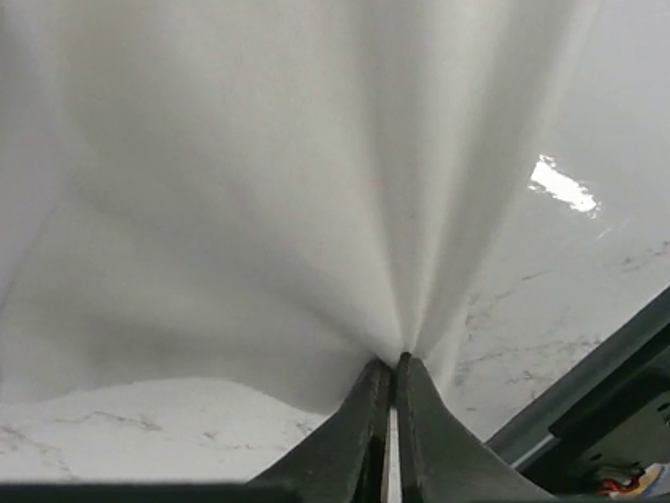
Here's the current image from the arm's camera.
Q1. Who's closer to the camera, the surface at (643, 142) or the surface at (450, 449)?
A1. The surface at (450, 449) is closer to the camera.

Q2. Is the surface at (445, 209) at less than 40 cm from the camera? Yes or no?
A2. yes

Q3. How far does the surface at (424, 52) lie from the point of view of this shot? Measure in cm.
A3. 12.9 cm, roughly.

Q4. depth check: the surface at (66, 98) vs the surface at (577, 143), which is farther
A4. The surface at (577, 143) lies farther out.

